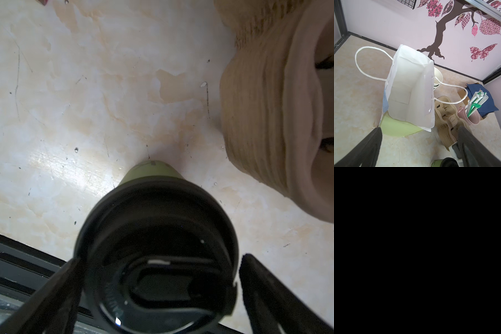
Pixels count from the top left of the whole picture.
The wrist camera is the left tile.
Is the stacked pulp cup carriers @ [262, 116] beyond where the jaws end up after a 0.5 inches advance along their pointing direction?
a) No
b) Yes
b
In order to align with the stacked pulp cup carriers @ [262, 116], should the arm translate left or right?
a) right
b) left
a
